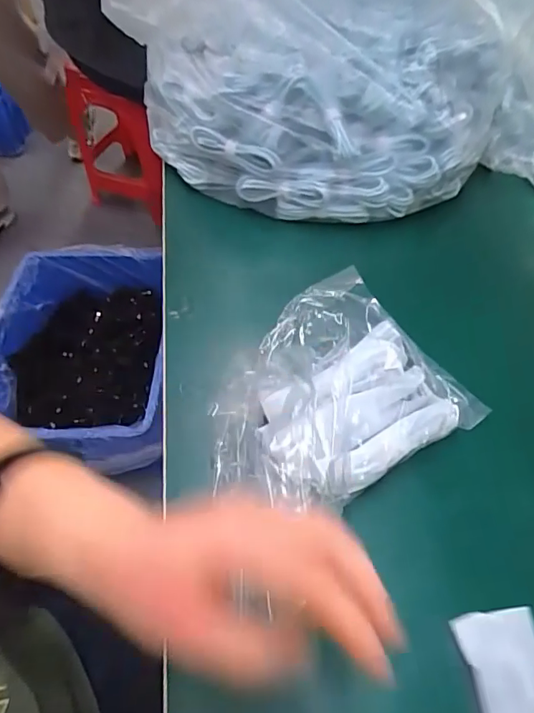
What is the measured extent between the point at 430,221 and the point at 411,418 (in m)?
0.327

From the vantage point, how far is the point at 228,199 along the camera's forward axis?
2.028ft

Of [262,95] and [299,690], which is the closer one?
[299,690]

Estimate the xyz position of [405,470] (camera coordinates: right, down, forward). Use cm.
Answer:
(24.9, 20.3, 85.7)

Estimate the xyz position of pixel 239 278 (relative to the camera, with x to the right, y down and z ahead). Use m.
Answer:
(-0.037, -0.109, 0.689)

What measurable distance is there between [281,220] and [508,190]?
30.6cm

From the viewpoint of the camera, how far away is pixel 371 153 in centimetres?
56.4

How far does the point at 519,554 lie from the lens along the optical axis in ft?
2.624

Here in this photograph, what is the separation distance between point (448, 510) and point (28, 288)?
1088 millimetres

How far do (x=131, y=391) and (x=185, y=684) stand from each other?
88.3cm

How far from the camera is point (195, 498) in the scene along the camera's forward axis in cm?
25.9

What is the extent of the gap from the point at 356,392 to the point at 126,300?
1.031m

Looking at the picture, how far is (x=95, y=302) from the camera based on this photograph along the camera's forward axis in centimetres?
135.6

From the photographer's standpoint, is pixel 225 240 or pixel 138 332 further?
pixel 138 332

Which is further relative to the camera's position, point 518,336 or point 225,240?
point 518,336

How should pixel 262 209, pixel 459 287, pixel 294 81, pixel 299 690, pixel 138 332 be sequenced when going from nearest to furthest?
pixel 299 690 < pixel 294 81 < pixel 262 209 < pixel 459 287 < pixel 138 332

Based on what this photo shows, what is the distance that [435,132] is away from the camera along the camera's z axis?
55.8cm

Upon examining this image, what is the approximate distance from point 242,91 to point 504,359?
551 mm

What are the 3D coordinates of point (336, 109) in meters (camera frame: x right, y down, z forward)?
(0.078, -0.277, 0.539)

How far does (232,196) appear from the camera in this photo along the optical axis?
2.002 feet

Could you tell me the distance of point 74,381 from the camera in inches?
47.40

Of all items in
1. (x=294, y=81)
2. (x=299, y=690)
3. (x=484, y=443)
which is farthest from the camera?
(x=484, y=443)

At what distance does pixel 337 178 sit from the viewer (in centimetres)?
56.1
